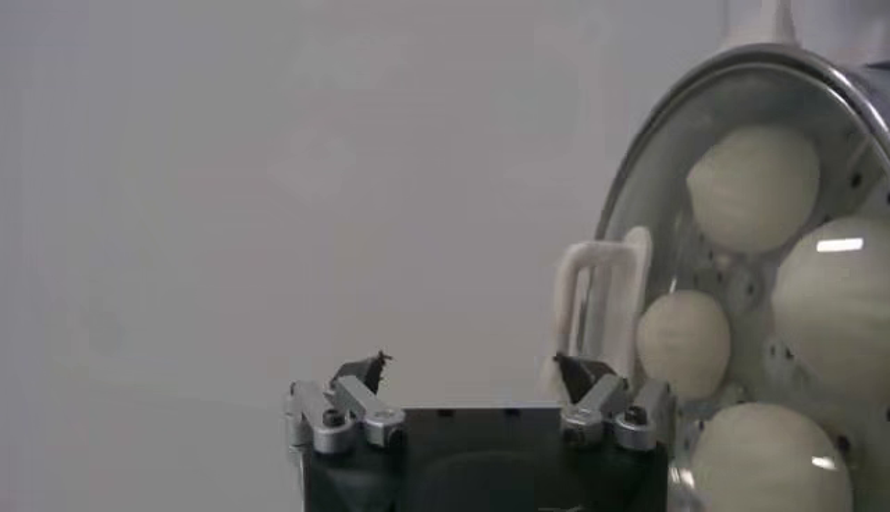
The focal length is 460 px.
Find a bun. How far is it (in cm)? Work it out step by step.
Position in the image: (753, 185)
Opposite edges: (753, 127), (753, 253)
Span in pixels = 253 - 127 = 126 px
True span ~ 7.6 cm
Distance = focal length * true span / span in pixels = 460 * 7.6 / 126 = 27.7 cm
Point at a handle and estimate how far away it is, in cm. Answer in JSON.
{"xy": [601, 306], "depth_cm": 37.7}
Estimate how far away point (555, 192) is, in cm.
55.1
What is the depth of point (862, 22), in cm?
41.2
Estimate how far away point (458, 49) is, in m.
0.558
